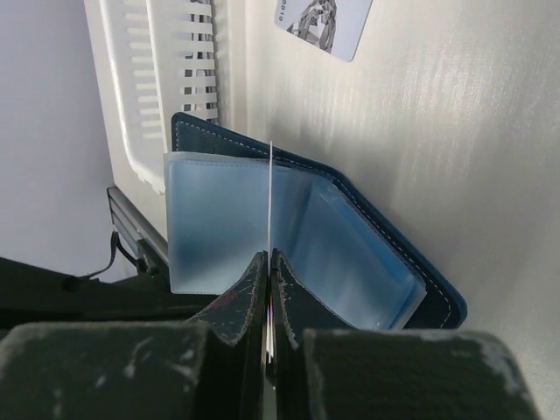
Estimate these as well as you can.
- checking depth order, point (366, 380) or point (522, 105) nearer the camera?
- Point (366, 380).
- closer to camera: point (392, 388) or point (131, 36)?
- Point (392, 388).
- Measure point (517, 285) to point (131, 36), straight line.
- 0.279 m.
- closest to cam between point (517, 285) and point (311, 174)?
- Point (517, 285).
